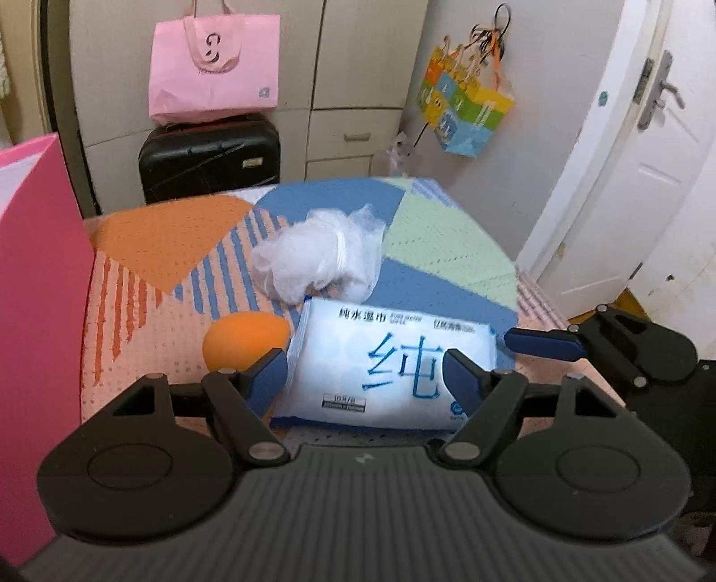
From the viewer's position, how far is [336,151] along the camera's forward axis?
1.094 metres

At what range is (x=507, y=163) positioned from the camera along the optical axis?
73.5cm

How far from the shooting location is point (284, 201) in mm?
304

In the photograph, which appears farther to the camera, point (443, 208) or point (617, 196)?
point (617, 196)

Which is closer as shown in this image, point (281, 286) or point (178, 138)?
point (281, 286)

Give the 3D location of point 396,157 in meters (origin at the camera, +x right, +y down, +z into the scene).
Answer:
(0.119, -0.408, 1.106)

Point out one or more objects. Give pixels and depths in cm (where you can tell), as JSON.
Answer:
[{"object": "pink box", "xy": [40, 314]}, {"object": "tabletop", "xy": [170, 242], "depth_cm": 24.1}, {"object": "wipes pack", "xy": [385, 363]}]

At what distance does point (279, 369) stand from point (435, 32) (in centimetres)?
111.3

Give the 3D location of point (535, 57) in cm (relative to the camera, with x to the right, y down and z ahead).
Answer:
(39.6, -49.9, 56.5)

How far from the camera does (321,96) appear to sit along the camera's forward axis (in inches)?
36.10

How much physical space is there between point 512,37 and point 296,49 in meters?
0.577

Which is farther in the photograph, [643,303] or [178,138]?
[643,303]

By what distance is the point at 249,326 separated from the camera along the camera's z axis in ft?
0.526

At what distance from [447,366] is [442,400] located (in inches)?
1.31

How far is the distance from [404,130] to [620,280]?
3.650ft

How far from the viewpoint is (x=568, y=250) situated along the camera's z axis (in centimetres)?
78.1

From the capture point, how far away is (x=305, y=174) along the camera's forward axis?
1100 mm

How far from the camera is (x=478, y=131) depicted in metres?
0.720
